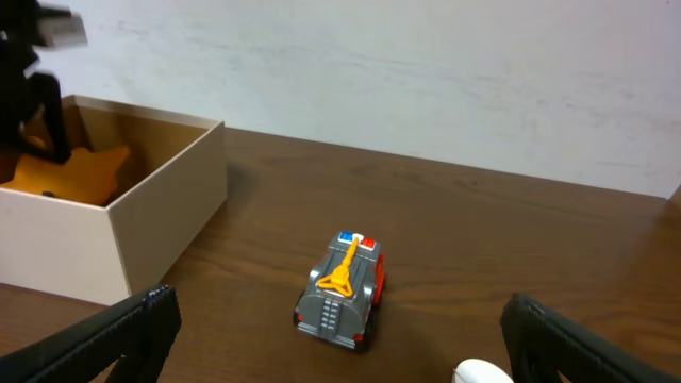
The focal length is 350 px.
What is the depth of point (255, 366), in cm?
25.2
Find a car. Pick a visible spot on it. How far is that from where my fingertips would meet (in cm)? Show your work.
Where the fingertips would meet: at (336, 316), depth ≈ 9.5 cm
Car: at (338, 301), depth ≈ 23.5 cm
Forward = object depth - fingertip depth = 23.5 - 9.5 = 14.0 cm
Right of the fingertips ≈ 0.1 cm
Down from the fingertips ≈ 4.1 cm
Straight-line distance = √(forward² + right² + down²) = √(14.0² + 0.1² + 4.1²) = 14.6 cm
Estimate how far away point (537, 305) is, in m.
0.082
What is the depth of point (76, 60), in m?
0.594
